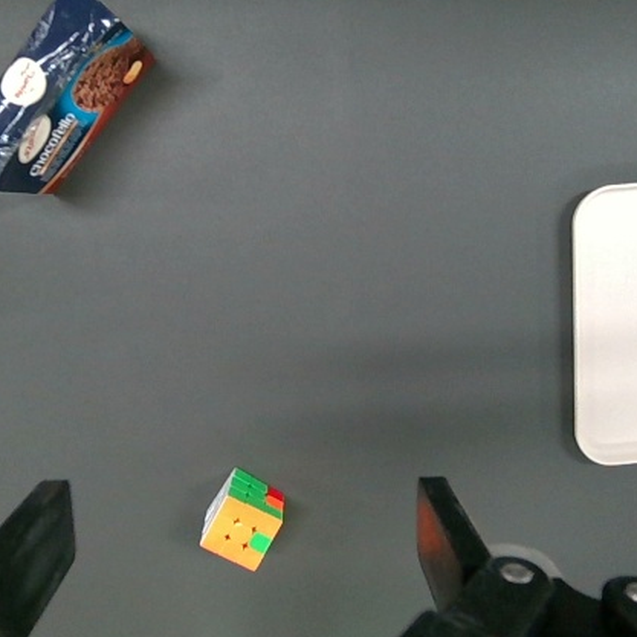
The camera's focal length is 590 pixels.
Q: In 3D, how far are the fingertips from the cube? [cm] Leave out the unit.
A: 39.0
